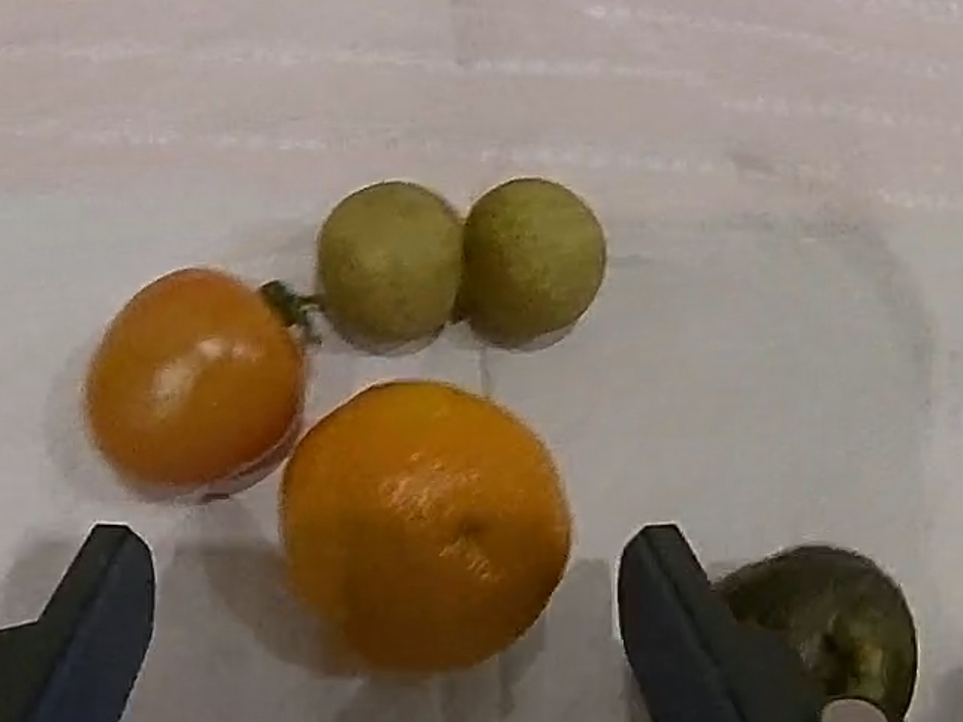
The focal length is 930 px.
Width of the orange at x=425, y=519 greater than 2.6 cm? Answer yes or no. Yes.
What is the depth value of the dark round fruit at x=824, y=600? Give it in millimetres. It's 123 mm away.
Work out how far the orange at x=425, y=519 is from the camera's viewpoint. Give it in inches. It's 4.5 in away.
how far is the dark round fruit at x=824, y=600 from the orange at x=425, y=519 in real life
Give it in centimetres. Roughly 6.4 cm in a straight line.
